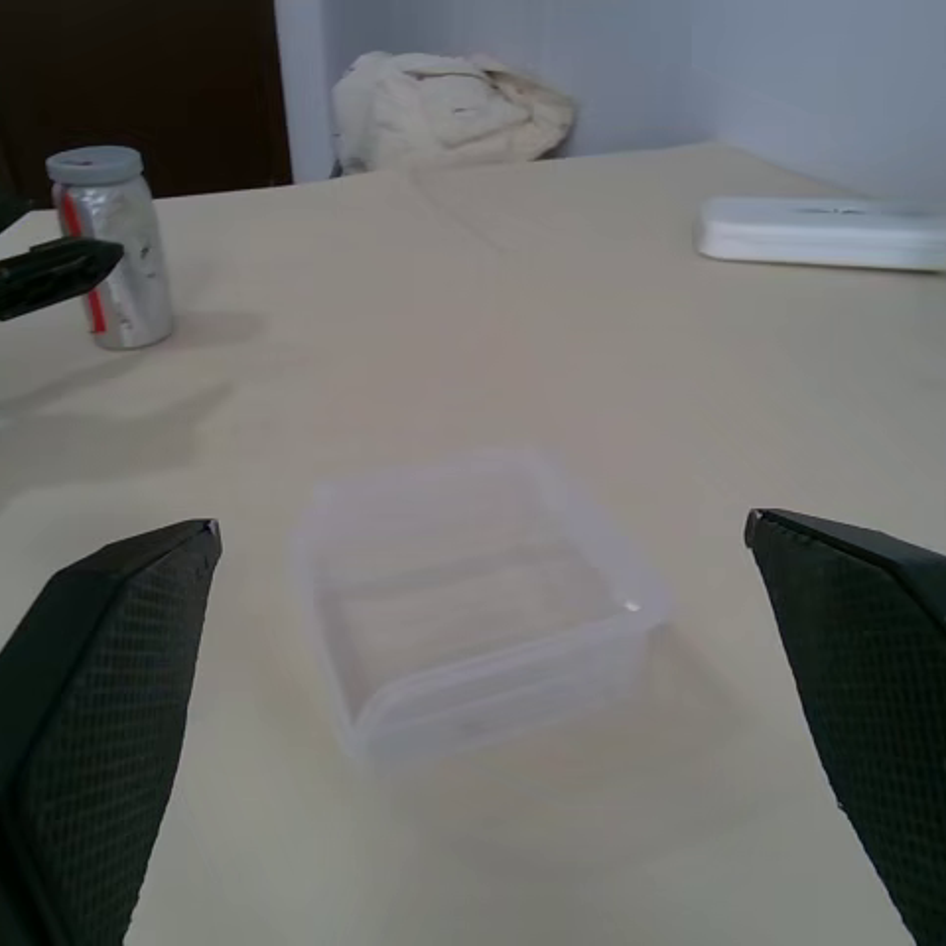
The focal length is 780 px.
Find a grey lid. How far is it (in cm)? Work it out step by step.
Pixel: (95, 166)
Endpoints: (48, 165), (142, 165)
Apparent span = 142 - 48 = 94 px
Real span ≈ 4.8 cm
Distance from the camera = focal length · real span / apparent span = 780 · 4.8 / 94 = 39.8 cm
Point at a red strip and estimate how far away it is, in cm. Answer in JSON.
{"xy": [69, 207], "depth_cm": 42.2}
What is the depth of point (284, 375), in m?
0.448
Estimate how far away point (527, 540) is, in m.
0.324
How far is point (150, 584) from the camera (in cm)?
7.9
